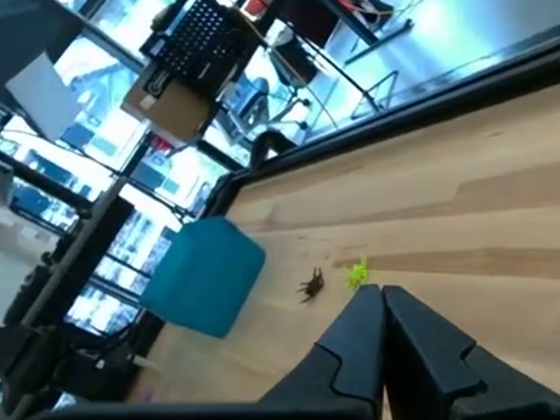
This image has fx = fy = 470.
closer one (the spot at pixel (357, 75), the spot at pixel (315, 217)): the spot at pixel (315, 217)
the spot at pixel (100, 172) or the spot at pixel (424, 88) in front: the spot at pixel (424, 88)
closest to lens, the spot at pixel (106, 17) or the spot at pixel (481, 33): the spot at pixel (481, 33)
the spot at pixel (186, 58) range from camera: 2.40 meters
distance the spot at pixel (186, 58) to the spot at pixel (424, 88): 1.25 meters
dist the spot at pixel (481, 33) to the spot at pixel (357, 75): 1.29 meters
